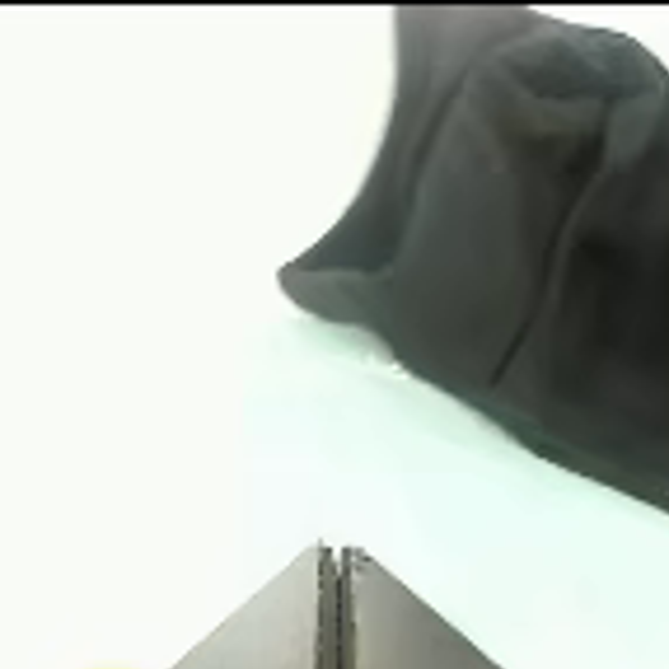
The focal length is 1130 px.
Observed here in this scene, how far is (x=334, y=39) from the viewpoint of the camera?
0.430m

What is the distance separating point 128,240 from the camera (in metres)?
0.383

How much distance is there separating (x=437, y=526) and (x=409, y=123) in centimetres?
15.2

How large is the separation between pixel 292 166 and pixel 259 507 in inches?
4.90

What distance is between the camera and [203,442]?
0.383m

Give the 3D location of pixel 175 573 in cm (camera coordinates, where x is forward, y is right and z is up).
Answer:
(37.1, -5.3, -7.9)

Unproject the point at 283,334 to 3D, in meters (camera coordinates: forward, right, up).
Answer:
(0.402, -0.018, 0.000)

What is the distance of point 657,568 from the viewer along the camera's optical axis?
45.6 centimetres

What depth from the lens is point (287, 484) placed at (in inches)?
15.51

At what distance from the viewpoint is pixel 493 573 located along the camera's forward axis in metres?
0.423

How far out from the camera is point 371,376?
415 mm

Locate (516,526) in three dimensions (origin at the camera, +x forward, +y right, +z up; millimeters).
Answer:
(431, 71, -74)

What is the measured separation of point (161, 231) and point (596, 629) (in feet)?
0.751

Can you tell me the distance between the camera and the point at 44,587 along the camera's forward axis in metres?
0.352

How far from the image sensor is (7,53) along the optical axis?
0.376 metres

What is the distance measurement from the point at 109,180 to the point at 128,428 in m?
0.084

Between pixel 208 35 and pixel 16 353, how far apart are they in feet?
0.439

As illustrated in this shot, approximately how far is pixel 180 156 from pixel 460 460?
0.152 meters
